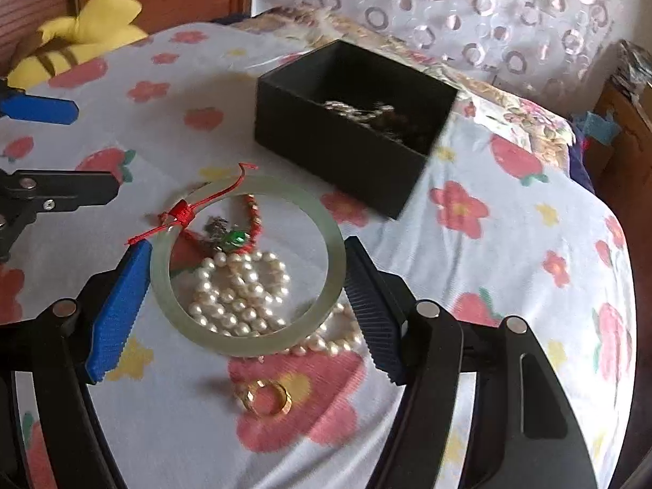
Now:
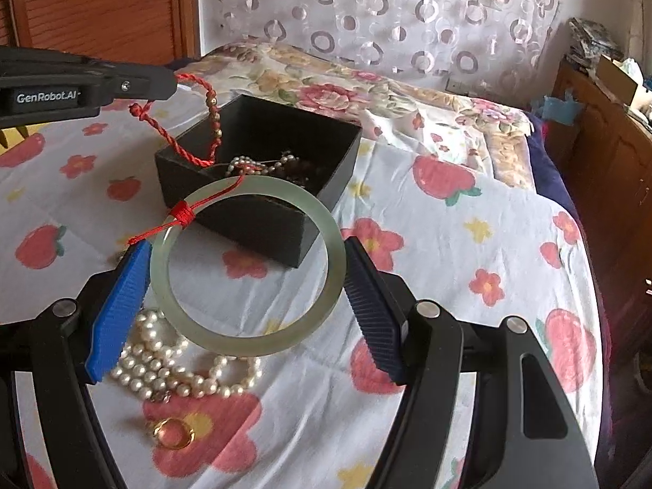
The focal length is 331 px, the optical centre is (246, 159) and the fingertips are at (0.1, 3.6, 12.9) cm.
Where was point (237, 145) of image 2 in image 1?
[325, 91]
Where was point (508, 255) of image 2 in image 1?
[572, 244]
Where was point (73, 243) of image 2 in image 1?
[143, 169]
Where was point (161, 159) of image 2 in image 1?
[266, 85]
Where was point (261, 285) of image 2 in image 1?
[362, 233]
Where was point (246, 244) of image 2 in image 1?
[344, 188]
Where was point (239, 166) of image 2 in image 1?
[337, 109]
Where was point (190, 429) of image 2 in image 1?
[286, 394]
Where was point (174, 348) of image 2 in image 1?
[273, 295]
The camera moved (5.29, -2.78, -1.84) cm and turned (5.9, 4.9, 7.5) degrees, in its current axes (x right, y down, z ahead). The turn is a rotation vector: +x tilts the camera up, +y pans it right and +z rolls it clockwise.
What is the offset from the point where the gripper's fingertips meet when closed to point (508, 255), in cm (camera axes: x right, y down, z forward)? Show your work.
Match in image 1: (572, 244)
Lens distortion: too large to triangulate
Estimated depth ~ 21.2 cm
Right of the camera ~ 23.0 cm
Down from the camera ~ 8.5 cm
Offset = (right, down, depth) - fingertips = (23.0, 8.5, 21.2) - (0.1, 3.6, 12.9) = (22.9, 4.9, 8.3) cm
Is that point where the fingertips would close? no
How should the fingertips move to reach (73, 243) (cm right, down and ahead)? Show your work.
Match in image 1: (143, 169)
Lens distortion: too large to triangulate
Estimated depth ~ 24.0 cm
Right of the camera ~ -14.3 cm
Down from the camera ~ 6.9 cm
Offset = (right, down, depth) - fingertips = (-14.3, 6.9, 24.0) - (0.1, 3.6, 12.9) = (-14.4, 3.3, 11.1) cm
Is that point where the fingertips would close? no
